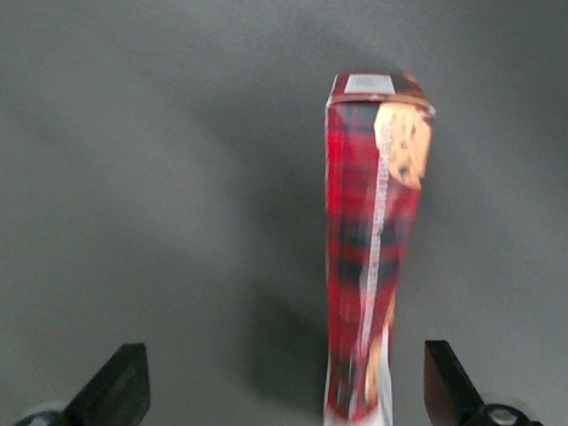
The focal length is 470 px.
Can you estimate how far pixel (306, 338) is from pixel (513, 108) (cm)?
17.8 centimeters

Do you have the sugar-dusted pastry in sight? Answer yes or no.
no

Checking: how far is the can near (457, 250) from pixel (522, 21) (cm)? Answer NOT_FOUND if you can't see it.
NOT_FOUND

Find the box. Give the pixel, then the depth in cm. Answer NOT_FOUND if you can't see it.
(372, 247), 19.6 centimeters

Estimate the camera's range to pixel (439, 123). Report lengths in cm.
24.4 centimeters

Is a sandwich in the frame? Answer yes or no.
no

